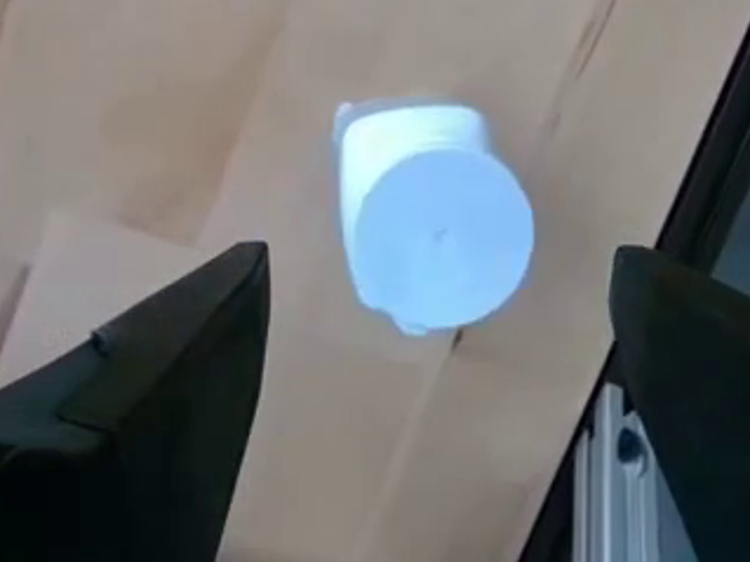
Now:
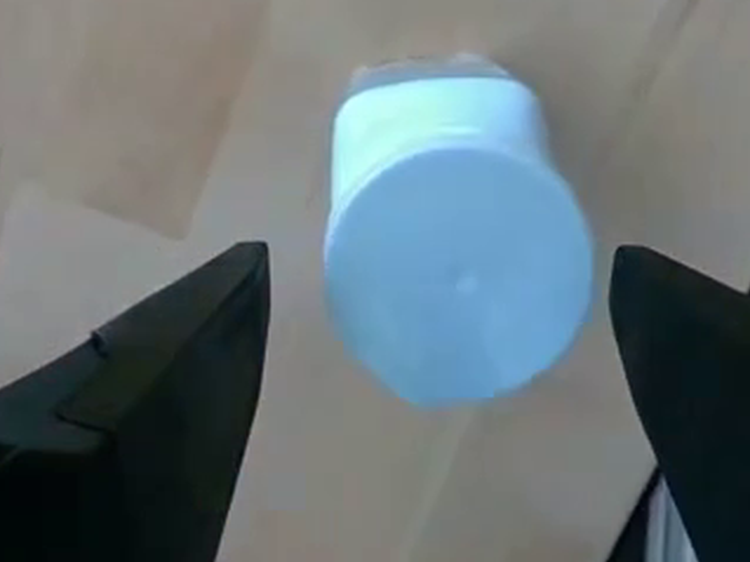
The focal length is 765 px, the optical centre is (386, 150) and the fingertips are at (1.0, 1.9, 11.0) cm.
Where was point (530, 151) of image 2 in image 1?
[490, 154]
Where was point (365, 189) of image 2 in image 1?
[375, 185]
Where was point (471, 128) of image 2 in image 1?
[449, 139]
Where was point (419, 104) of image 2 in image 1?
[409, 124]
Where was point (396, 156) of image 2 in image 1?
[397, 158]
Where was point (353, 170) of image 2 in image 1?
[362, 172]
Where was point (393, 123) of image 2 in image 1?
[388, 136]
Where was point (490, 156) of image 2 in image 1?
[465, 156]
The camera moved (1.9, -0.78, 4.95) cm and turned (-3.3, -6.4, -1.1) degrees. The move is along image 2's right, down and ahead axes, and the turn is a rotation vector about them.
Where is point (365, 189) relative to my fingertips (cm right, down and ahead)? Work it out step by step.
Match in image 1: (375, 185)
Lens distortion: small
Corrected for the turn = (375, 185) rotated by (3.3, 6.4, 1.1) degrees = (460, 142)
Shift in x = 460 - 365 = 95 px
Pixels from centre = 460 - 386 = 74 px
Depth = (focal length * move right - pixels from centre * move ahead) / shift = (765 * 1.9 - 74 * 4.95) / 95 = (1453.5 - 366.3) / 95 = 1087.2 / 95 = 11.4 cm
Right of the camera = (x - centre x) * depth / focal length = (365 - 386) * 11.4 / 765 = -0.3 cm
Down from the camera = (y - centre y) * depth / focal length = (189 - 150) * 11.4 / 765 = 0.6 cm
From the fingertips = (right, down, depth) - fingertips = (-0.3, 0.6, 11.4) - (1.0, 1.9, 11.0) = (-1.3, -1.3, 0.4) cm
If I closed now, would that point be between the fingertips? maybe
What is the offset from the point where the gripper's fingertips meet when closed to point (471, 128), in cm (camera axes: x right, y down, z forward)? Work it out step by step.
Match in image 1: (449, 139)
Lens distortion: small
Corrected for the turn = (449, 139) rotated by (3.3, 6.4, 1.1) degrees = (537, 96)
Shift in x = 537 - 471 = 66 px
Pixels from centre = 537 - 386 = 151 px
Depth = (focal length * move right - pixels from centre * move ahead) / shift = (765 * 1.9 - 151 * 4.95) / 66 = (1453.5 - 747.45) / 66 = 706.05 / 66 = 10.7 cm
Right of the camera = (x - centre x) * depth / focal length = (471 - 386) * 10.7 / 765 = 1.2 cm
Down from the camera = (y - centre y) * depth / focal length = (128 - 150) * 10.7 / 765 = -0.3 cm
From the fingertips = (right, down, depth) - fingertips = (1.2, -0.3, 10.7) - (1.0, 1.9, 11.0) = (0.2, -2.2, -0.3) cm
If I closed now, would that point be between the fingertips? no
